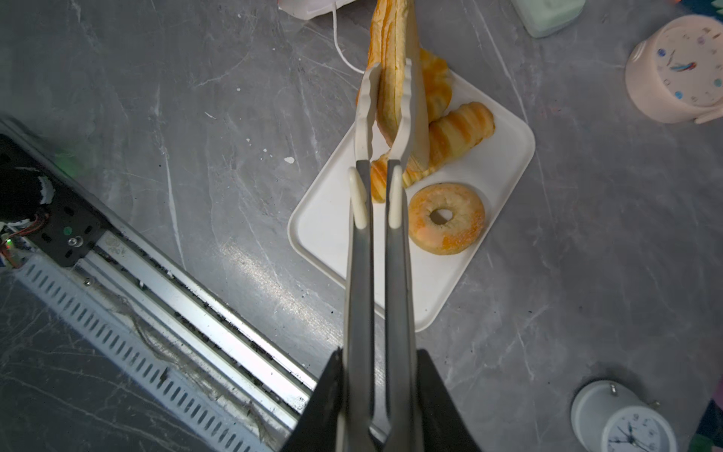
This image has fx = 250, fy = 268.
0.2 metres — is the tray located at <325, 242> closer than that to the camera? nope
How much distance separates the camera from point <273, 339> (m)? ~0.324 metres
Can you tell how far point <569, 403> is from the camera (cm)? ~32.4 centimetres
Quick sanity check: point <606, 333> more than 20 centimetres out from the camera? yep
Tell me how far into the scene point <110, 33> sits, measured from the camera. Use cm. ~35.8 centimetres
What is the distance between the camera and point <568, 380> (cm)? ~32.6 centimetres
